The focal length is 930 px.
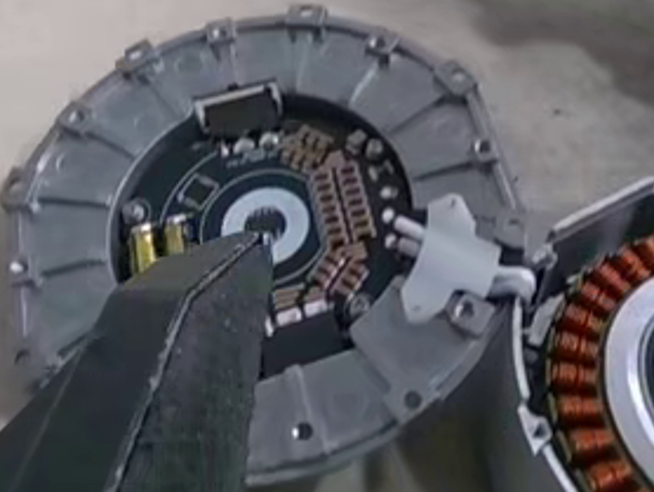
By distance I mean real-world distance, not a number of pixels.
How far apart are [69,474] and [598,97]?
190mm

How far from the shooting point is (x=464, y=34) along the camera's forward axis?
240 millimetres

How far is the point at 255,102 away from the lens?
0.567 feet

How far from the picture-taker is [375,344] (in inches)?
5.67

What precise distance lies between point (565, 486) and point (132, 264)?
0.080 meters

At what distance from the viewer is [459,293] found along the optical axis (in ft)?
0.478

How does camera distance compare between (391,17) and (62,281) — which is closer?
(62,281)

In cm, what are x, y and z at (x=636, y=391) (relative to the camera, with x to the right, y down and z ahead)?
(4.8, 2.3, 14.1)

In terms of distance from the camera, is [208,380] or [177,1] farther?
[177,1]

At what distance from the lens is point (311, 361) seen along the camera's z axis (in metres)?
0.147

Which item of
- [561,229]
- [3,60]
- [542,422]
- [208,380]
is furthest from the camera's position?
[3,60]

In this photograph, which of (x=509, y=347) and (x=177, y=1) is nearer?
(x=509, y=347)

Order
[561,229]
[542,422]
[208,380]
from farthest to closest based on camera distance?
[561,229], [542,422], [208,380]

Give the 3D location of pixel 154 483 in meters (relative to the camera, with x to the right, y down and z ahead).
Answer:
(-0.013, 0.018, 0.072)

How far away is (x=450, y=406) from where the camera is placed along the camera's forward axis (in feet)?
0.530

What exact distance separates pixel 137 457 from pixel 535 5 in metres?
0.214

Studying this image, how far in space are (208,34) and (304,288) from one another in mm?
56

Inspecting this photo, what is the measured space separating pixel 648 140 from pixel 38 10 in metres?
0.150

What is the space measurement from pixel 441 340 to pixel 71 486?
0.084m

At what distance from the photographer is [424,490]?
15.2 cm

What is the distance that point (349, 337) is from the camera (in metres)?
0.149

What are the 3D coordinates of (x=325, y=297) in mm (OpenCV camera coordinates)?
(0, 8, 154)

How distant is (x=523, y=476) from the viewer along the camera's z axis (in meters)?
0.133
